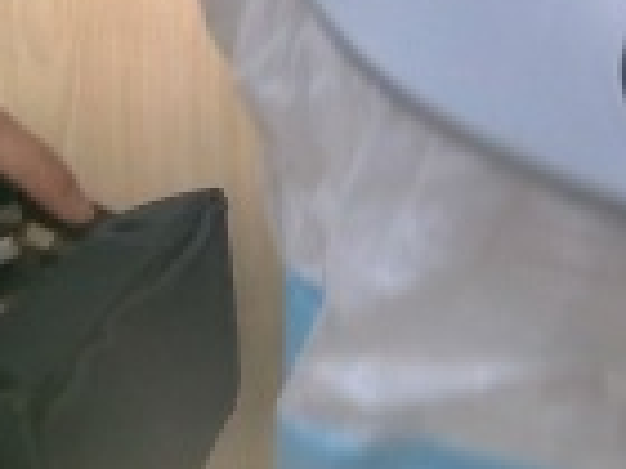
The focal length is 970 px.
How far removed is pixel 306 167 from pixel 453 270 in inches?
1.34

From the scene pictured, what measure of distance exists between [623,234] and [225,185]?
0.967 ft

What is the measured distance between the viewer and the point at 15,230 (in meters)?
0.32

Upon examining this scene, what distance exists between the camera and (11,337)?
7.9cm

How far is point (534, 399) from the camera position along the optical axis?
16.7 centimetres

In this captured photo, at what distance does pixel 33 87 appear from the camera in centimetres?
45.5

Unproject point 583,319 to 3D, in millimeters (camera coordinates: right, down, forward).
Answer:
(43, 14, 151)

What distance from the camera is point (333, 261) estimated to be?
165mm

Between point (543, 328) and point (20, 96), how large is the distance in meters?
0.35

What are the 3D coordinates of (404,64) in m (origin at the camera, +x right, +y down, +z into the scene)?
(0.013, -0.023, 0.132)

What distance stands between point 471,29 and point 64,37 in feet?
1.19

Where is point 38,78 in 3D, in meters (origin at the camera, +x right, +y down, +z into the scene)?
(-0.117, -0.070, 0.457)

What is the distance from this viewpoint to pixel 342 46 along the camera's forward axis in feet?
0.45

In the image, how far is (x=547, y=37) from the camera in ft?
0.42

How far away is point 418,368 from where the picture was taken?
17.4 centimetres

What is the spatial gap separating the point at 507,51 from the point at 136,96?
13.15 inches

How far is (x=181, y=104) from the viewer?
438 millimetres
